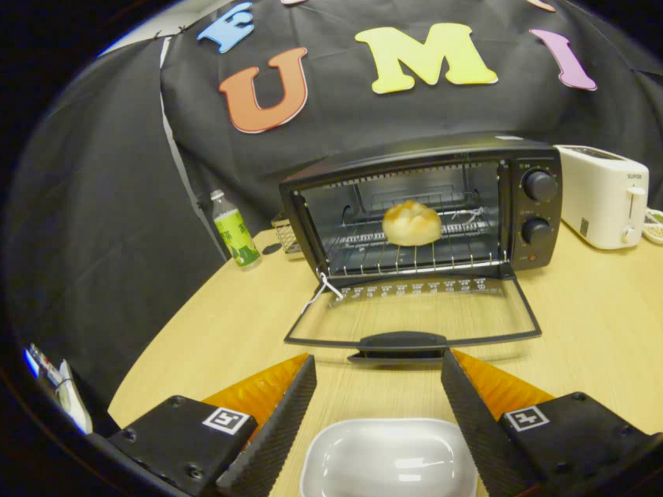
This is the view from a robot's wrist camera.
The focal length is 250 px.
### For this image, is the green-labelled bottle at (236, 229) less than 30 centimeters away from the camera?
Nope.

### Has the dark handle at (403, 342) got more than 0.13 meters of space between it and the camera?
Yep.

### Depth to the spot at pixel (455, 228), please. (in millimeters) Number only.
351

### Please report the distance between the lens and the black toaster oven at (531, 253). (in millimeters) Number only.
232

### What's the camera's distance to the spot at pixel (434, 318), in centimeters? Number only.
25.2

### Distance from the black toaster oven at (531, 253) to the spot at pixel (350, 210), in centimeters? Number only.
32.6

